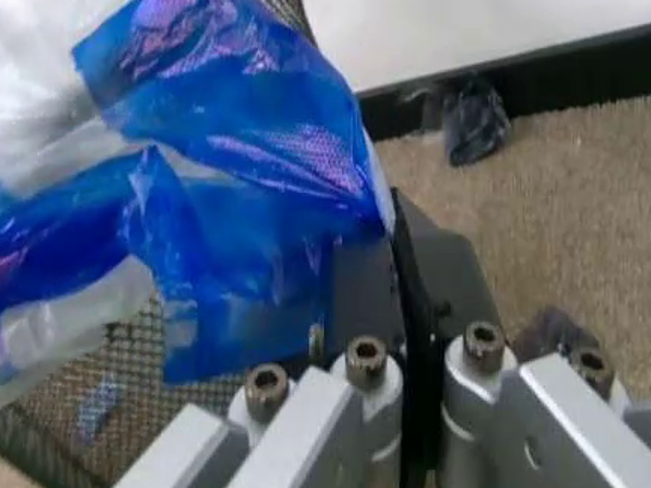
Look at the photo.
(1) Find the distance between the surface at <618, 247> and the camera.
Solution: About 35.5 centimetres
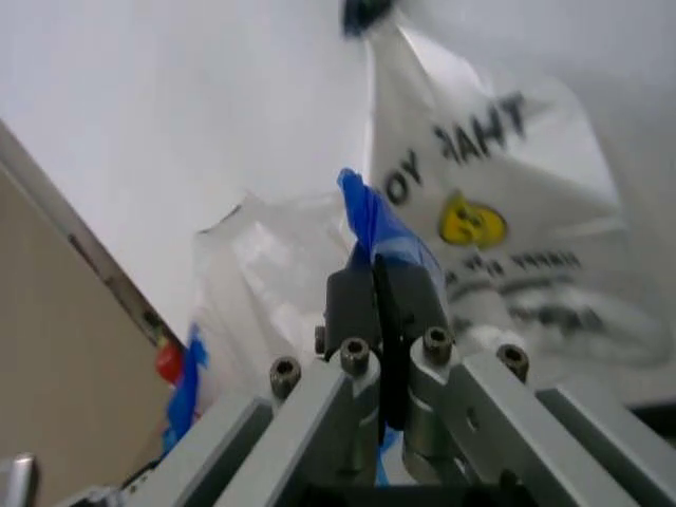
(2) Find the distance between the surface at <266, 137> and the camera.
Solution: About 51.0 centimetres
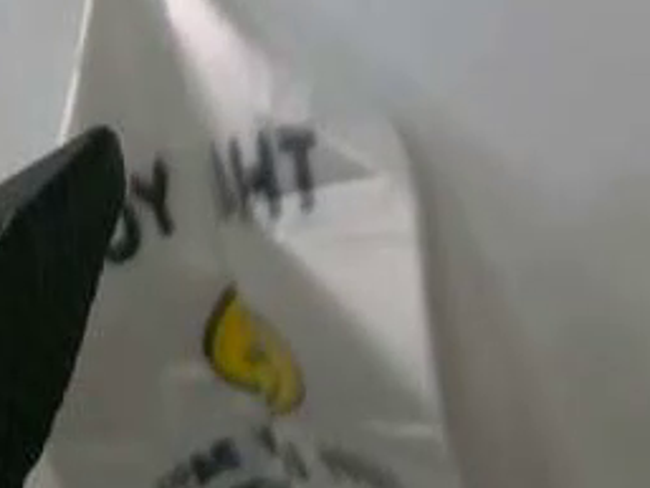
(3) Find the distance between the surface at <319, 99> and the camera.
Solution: About 40.2 centimetres
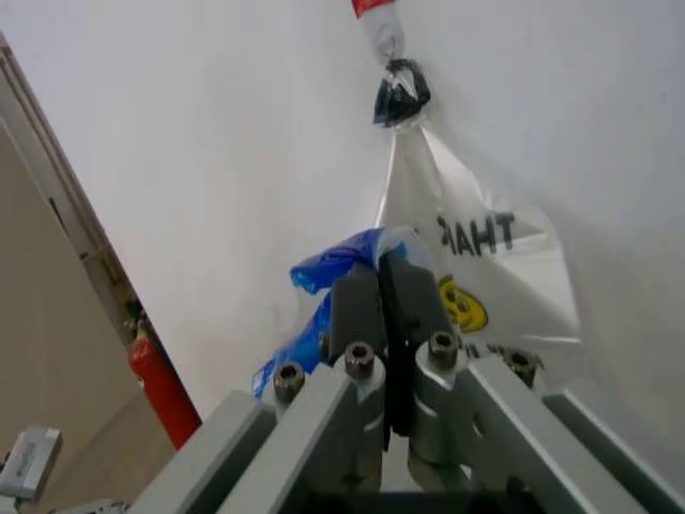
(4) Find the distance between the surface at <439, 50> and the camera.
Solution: About 41.0 centimetres
